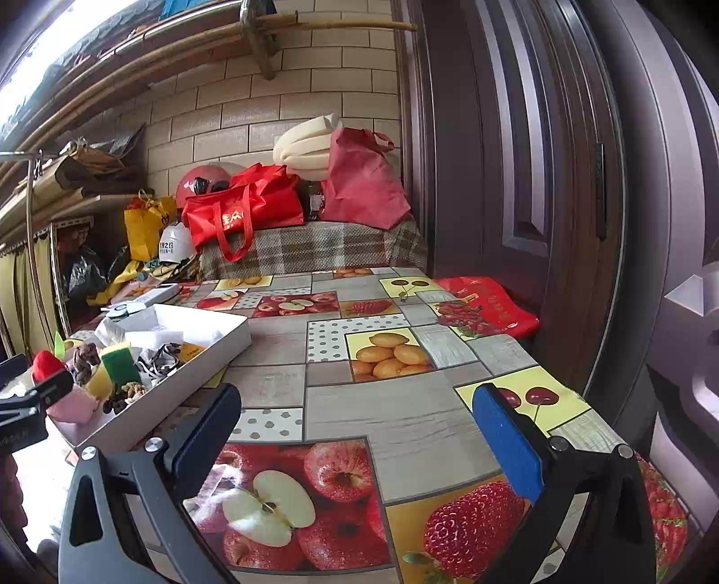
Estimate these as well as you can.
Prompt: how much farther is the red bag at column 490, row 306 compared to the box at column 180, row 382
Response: 17.9 inches

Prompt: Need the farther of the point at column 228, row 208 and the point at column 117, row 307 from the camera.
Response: the point at column 228, row 208

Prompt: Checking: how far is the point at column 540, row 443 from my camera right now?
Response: 2.4 inches

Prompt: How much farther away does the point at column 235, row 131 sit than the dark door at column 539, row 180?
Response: 17.0 inches

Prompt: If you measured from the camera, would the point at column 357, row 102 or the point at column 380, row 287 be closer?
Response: the point at column 380, row 287

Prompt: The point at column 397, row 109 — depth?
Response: 39.4 inches

